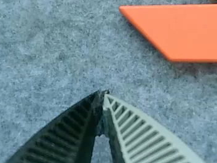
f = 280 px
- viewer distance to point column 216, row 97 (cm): 12.6
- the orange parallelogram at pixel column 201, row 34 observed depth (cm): 11.8
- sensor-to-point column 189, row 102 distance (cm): 12.9
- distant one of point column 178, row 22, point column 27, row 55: point column 27, row 55
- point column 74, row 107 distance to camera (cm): 11.6
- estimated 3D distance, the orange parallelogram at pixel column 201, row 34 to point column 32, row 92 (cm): 8.7
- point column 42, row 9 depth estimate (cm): 14.1
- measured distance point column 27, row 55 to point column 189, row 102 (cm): 8.3
